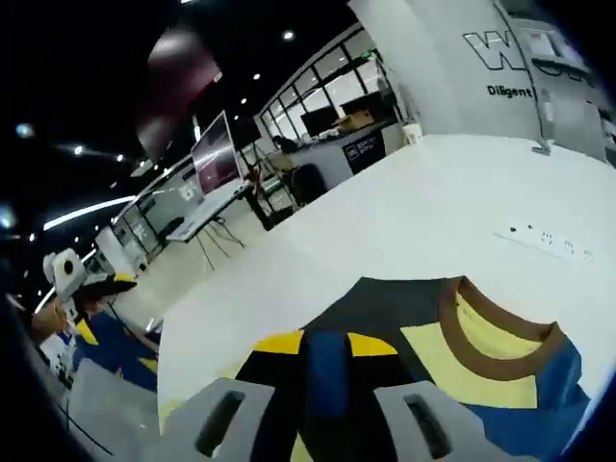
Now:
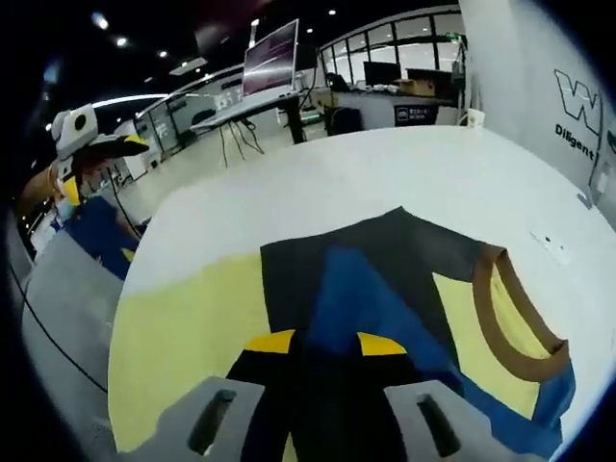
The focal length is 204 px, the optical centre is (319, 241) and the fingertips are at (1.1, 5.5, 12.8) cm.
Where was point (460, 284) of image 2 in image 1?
[427, 327]
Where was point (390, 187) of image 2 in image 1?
[352, 251]
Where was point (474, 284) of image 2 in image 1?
[441, 321]
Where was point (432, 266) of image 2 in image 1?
[400, 321]
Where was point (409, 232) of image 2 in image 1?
[376, 297]
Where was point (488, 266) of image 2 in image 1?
[451, 298]
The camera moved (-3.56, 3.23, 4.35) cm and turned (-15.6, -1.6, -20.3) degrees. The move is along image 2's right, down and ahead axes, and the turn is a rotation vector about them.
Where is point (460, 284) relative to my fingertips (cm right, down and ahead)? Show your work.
Same point in image 1: (427, 327)
Lens distortion: too large to triangulate
Depth ≈ 13.8 cm
Right of the camera ≈ 11.8 cm
Down from the camera ≈ 3.6 cm
Offset = (right, down, depth) - fingertips = (11.8, 3.6, 13.8) - (1.1, 5.5, 12.8) = (10.7, -1.9, 1.0) cm
Is that point where the fingertips would close? no
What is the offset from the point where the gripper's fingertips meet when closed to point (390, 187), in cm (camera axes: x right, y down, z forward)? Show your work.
Same point in image 1: (352, 251)
Lens distortion: too large to triangulate
Depth ≈ 26.0 cm
Right of the camera ≈ 9.6 cm
Down from the camera ≈ -7.4 cm
Offset = (right, down, depth) - fingertips = (9.6, -7.4, 26.0) - (1.1, 5.5, 12.8) = (8.5, -12.9, 13.2) cm
Is that point where the fingertips would close? no
